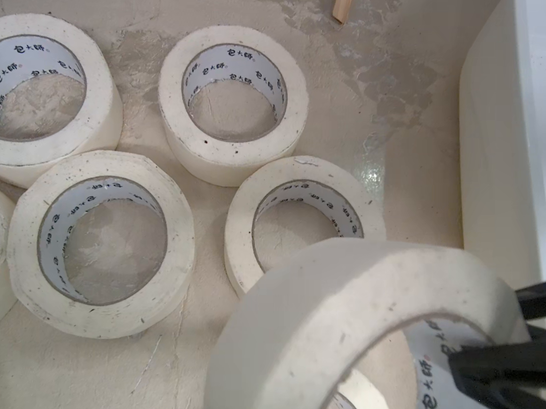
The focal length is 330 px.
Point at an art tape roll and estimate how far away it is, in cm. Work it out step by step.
Position in the image: (222, 52)
Endpoints: (190, 34), (268, 162)
Size in the image = sqrt((268 - 190)^2 + (162 - 34)^2) = 150 px
Physical size ≈ 11.2 cm
Depth = focal length * physical size / size in the image = 330 * 11.2 / 150 = 24.6 cm
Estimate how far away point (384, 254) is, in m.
0.078
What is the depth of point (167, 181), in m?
0.227
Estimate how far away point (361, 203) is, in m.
0.242
